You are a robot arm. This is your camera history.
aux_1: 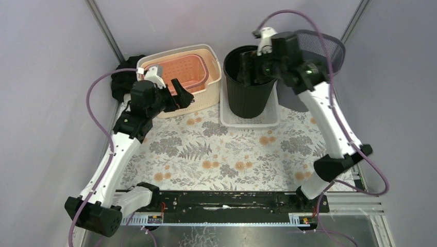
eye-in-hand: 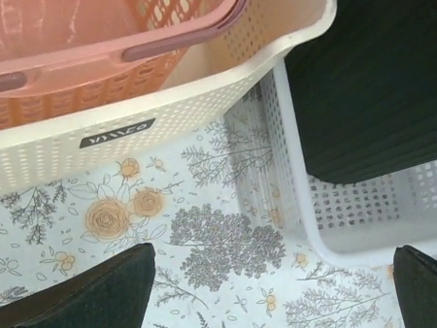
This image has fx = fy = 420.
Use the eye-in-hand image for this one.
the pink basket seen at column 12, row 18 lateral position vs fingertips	24.9 cm to the left.
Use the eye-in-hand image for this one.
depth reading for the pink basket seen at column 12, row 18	38.5 cm.
